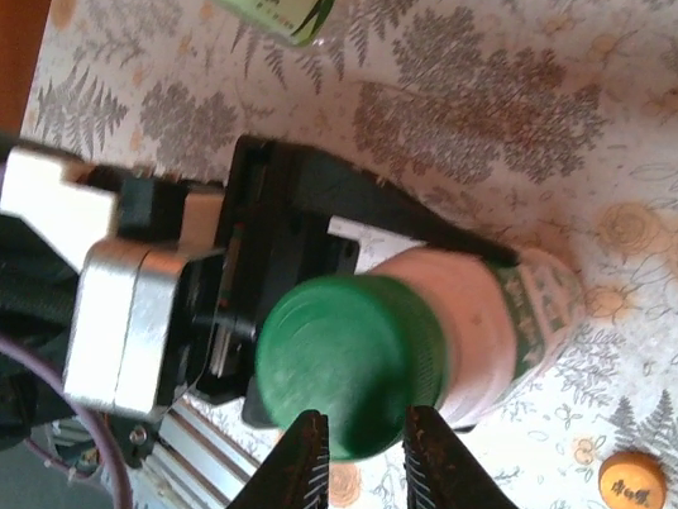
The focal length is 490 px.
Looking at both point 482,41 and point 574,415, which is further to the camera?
point 482,41

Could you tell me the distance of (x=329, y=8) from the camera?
0.311m

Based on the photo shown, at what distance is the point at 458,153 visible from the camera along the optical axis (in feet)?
0.977

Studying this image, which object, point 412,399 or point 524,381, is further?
point 524,381

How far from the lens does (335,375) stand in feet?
0.323

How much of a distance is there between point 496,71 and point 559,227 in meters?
0.099

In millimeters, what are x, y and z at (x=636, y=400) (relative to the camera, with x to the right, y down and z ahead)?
(153, 75, 243)

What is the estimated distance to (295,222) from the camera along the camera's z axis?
0.176 meters

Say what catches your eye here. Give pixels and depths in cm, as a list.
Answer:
- flat orange cap (633,486): 23.4 cm
- ribbed green cap (349,364): 9.7 cm
- white bottle (505,307): 13.6 cm

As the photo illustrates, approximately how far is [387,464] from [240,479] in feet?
0.425

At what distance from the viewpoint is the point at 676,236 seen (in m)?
0.237

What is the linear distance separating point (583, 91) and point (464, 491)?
26.1 centimetres

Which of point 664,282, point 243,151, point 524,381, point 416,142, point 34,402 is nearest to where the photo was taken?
point 524,381

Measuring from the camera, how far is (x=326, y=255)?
0.692ft

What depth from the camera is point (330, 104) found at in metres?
0.347

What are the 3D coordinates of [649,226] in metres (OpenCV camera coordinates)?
(0.158, -0.015, 0.243)

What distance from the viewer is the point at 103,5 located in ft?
1.604

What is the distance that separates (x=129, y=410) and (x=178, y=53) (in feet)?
1.270
